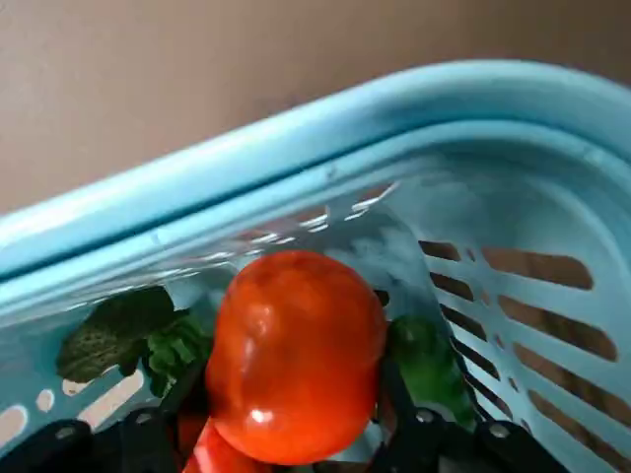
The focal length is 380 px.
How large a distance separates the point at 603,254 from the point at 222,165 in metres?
0.073

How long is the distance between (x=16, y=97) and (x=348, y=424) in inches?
9.28

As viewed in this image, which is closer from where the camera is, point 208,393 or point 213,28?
point 208,393

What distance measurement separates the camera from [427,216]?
149 mm

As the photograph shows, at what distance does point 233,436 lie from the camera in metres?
0.135

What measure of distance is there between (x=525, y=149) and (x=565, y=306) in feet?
0.169

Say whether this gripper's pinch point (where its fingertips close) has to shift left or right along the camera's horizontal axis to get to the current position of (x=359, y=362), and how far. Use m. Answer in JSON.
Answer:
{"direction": "right", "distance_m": 0.024}

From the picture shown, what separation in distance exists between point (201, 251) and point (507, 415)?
0.141m

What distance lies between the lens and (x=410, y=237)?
19.4 cm

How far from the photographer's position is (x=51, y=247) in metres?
0.058

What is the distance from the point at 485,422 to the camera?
0.332ft

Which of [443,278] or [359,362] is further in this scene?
[443,278]

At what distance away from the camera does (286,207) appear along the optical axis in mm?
62

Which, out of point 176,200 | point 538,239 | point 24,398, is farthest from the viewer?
point 24,398

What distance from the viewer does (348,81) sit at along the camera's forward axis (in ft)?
0.671

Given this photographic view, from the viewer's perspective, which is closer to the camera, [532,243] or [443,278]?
[532,243]

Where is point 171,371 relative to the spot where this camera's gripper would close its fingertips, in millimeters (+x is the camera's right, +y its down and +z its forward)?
(-65, 13, 37)

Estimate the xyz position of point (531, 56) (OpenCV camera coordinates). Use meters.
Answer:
(0.116, -0.098, 0.204)

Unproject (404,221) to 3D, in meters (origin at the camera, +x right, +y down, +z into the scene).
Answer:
(0.043, -0.008, 0.187)

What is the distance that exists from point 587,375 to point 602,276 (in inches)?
1.29

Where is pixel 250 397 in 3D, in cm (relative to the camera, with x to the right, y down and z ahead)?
(-2.2, 5.4, 12.9)

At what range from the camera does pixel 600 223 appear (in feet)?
0.226

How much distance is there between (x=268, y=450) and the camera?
0.134m

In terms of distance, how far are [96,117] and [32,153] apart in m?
0.040

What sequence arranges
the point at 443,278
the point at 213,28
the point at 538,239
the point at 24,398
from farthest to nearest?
1. the point at 213,28
2. the point at 443,278
3. the point at 24,398
4. the point at 538,239

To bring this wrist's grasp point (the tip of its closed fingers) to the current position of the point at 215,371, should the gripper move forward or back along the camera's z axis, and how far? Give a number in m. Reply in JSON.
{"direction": "back", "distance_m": 0.021}

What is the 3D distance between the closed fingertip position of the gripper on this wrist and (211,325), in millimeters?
65
